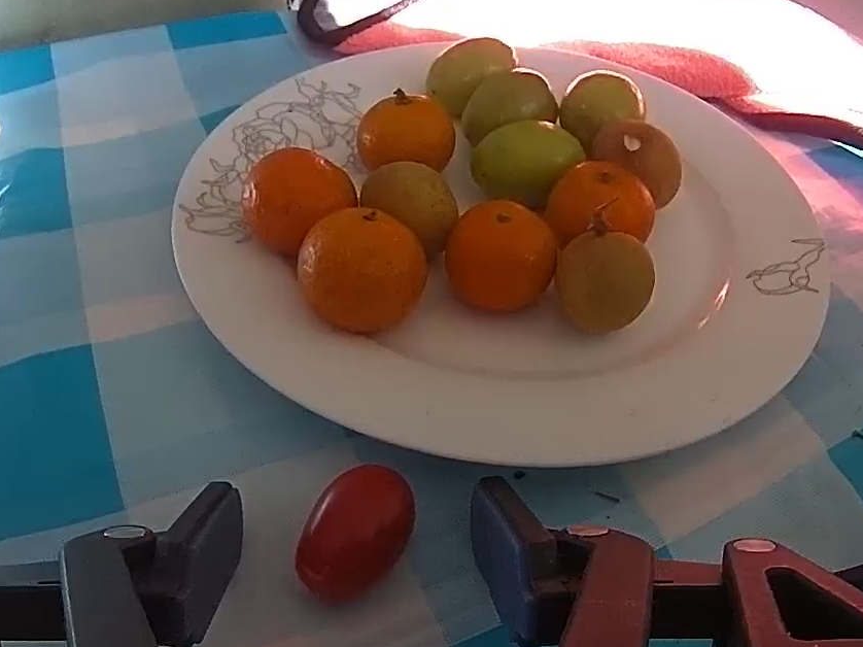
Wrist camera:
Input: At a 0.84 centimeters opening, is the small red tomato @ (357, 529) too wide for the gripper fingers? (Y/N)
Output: Y
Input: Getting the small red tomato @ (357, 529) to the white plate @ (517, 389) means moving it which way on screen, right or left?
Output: right
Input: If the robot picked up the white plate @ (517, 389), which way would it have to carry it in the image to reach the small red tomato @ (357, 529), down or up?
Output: down
